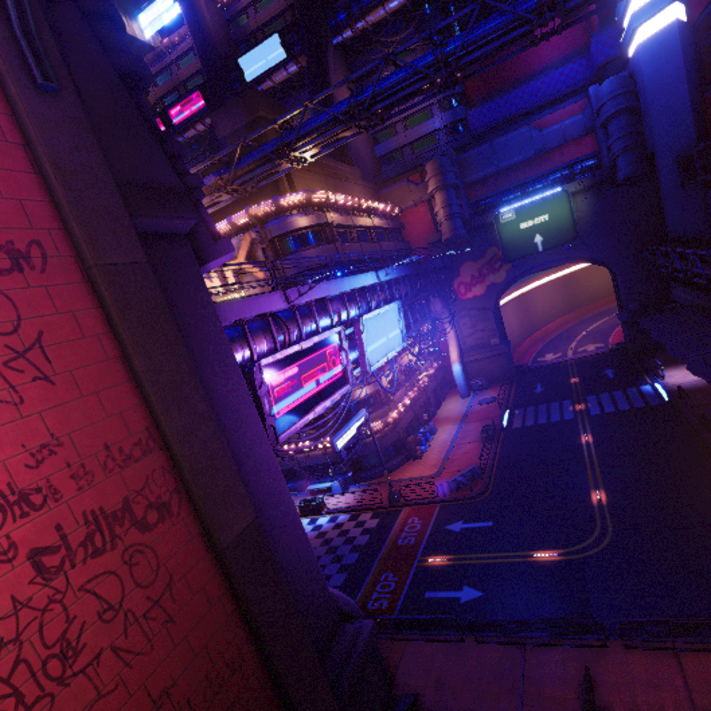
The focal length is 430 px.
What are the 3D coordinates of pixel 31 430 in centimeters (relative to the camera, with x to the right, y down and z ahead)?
(-513, 123, 713)

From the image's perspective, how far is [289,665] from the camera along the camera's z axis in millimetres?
9935

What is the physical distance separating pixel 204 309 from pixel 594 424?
30666 millimetres

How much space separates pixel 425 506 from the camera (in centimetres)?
2871

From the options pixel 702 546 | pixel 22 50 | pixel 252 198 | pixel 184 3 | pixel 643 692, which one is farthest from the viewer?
pixel 184 3

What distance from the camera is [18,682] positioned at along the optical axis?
607cm

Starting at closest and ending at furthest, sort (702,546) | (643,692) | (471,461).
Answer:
1. (643,692)
2. (702,546)
3. (471,461)

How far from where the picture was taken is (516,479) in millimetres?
27973

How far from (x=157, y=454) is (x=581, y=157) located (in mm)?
49570

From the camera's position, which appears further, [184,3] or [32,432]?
[184,3]

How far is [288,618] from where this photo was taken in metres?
10.3

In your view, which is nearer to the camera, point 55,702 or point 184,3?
point 55,702

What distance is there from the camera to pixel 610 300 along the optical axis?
2905 inches

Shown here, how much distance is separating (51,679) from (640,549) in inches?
852

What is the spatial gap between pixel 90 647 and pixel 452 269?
47008 mm

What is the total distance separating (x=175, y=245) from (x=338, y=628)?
1274 cm

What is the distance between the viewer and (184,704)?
792 centimetres

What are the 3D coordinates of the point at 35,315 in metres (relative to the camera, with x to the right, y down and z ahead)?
(-5.36, -0.64, 7.68)

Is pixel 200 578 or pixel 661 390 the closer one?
pixel 200 578

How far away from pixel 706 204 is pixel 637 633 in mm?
38112

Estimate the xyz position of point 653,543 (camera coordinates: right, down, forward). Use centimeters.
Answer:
(1373, 866, 1836)

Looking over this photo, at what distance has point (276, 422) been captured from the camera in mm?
15530

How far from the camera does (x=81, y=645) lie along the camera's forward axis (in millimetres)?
6824
